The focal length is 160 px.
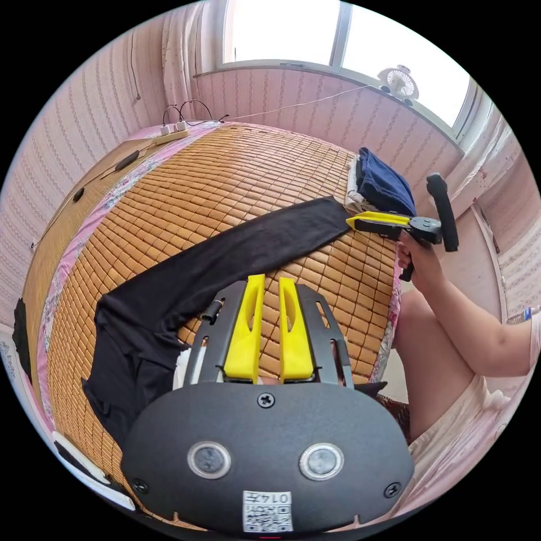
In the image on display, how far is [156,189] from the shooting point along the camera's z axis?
13.47 inches

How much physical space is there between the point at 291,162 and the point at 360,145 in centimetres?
86.0

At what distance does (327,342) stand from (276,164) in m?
0.487

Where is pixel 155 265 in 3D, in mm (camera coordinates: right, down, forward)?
(-224, -21, 254)

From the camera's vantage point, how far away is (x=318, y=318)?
8.4 cm

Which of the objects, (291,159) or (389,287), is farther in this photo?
(291,159)

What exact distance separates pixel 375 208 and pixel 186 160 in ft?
1.919

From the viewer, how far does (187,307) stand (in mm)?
228

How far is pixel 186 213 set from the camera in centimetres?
31.1

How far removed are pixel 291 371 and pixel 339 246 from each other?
28.6 centimetres

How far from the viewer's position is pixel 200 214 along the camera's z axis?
1.016 ft

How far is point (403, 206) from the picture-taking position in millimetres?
267

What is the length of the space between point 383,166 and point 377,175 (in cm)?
16.9

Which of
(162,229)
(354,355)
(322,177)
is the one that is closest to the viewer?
(354,355)

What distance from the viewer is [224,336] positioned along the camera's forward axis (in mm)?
72

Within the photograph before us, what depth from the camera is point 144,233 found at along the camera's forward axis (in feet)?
0.941

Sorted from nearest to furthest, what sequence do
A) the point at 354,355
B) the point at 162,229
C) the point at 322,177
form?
the point at 354,355
the point at 162,229
the point at 322,177

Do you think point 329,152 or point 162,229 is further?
point 329,152

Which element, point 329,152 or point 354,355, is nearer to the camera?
point 354,355

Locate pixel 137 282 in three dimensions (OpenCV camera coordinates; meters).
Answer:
(-0.259, 0.010, 0.238)

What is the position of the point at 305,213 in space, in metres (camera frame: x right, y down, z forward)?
(0.068, -0.134, 0.320)

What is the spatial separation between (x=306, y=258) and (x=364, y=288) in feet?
0.408

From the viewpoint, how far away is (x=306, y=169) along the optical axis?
1.307 feet
